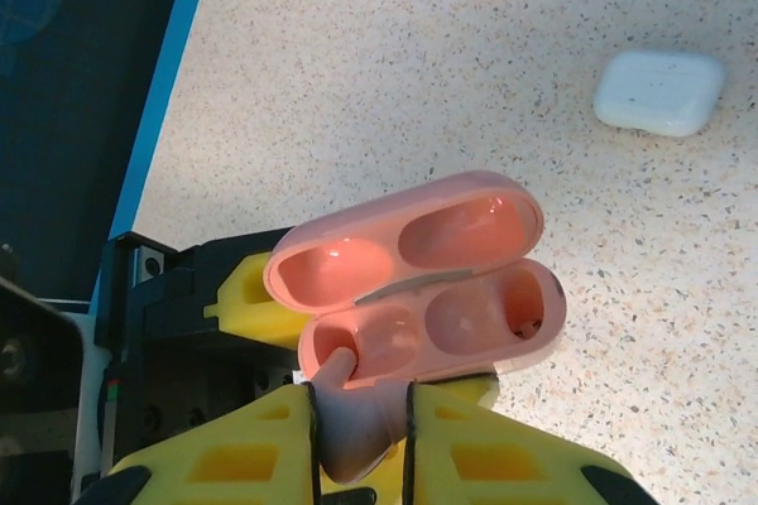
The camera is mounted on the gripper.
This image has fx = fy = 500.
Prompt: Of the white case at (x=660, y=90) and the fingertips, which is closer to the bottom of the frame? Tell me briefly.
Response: The fingertips are closer to the bottom edge than the white case at (x=660, y=90).

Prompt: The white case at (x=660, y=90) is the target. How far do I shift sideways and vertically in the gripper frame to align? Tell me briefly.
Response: You'd move 6.3 inches to the right and 0.9 inches up.

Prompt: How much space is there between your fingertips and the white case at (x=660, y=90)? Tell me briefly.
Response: It measures 10.2 inches.

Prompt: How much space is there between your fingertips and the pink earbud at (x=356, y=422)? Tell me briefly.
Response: It measures 0.4 inches.

